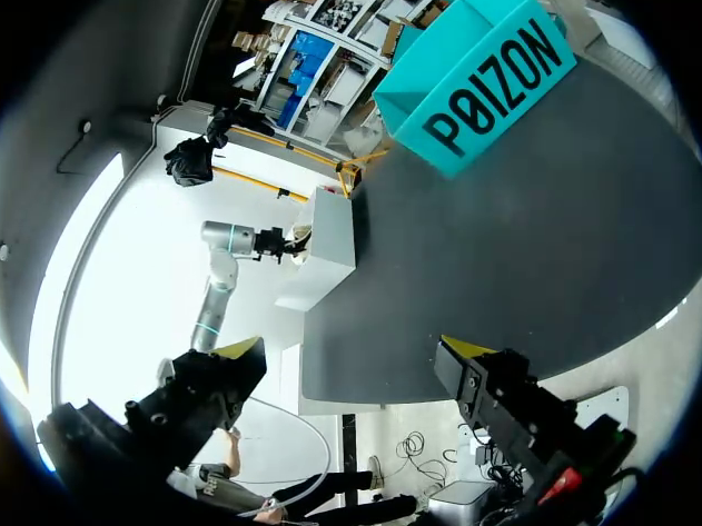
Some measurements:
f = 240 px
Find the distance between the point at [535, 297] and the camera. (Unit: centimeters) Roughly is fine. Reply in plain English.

Looking through the camera, the point at [535, 297] is about 23 cm away.

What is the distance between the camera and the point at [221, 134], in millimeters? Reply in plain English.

From the viewpoint of this photo, the point at [221, 134] is 1658 mm away.

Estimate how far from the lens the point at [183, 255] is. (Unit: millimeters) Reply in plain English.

Looking through the camera, the point at [183, 255] is about 1515 mm away.

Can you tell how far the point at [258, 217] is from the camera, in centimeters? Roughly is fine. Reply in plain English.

The distance from the camera to the point at [258, 217] is 201 cm.

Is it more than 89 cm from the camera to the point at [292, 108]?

Yep.

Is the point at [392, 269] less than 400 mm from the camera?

Nope.

